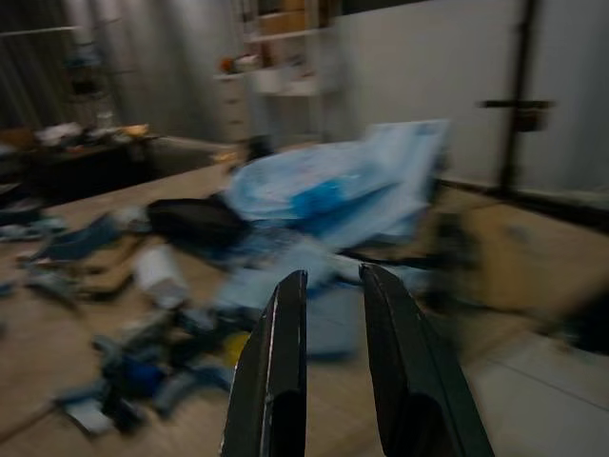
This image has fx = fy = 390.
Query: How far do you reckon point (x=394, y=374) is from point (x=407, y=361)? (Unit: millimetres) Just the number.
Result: 4
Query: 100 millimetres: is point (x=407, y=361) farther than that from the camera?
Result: No
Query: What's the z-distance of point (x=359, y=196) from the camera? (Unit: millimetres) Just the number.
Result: 413
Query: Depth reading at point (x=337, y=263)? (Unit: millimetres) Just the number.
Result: 335
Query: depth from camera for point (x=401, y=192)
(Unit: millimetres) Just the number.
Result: 412
